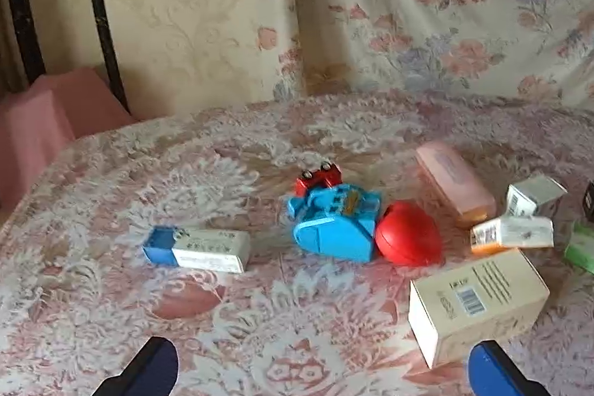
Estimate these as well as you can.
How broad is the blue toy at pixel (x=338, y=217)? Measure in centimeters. Maybe 6.7 cm.
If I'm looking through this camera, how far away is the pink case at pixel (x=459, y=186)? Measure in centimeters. It's 34.6 cm away.
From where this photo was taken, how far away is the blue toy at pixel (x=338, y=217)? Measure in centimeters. 30.4 cm, roughly.
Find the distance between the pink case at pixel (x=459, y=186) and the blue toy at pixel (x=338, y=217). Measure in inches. It's about 5.5 in.
